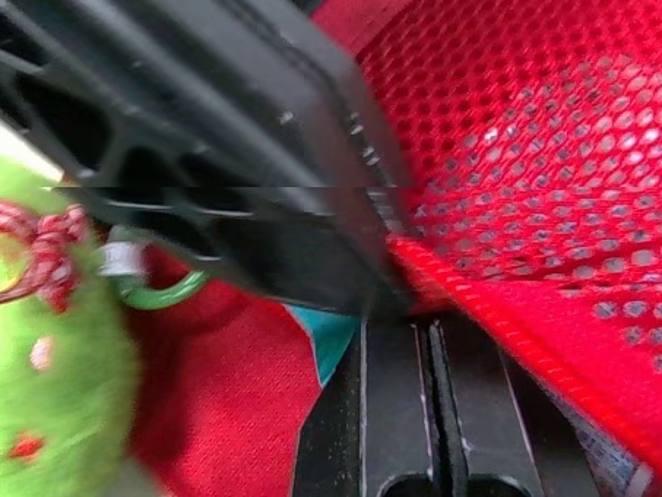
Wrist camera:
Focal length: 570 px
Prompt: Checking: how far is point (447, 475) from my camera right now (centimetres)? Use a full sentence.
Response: From the viewpoint of this photo, point (447, 475) is 5.9 cm away.

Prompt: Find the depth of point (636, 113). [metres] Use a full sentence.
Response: Point (636, 113) has a depth from the camera of 0.107 m.

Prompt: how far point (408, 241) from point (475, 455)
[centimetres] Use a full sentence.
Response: A string stretched from point (408, 241) to point (475, 455) would measure 2.7 cm.

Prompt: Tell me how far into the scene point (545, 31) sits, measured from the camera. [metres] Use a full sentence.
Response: In camera coordinates, point (545, 31) has a depth of 0.116 m.

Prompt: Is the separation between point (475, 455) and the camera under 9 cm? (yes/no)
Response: yes

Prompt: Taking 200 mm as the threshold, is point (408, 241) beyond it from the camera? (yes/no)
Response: no

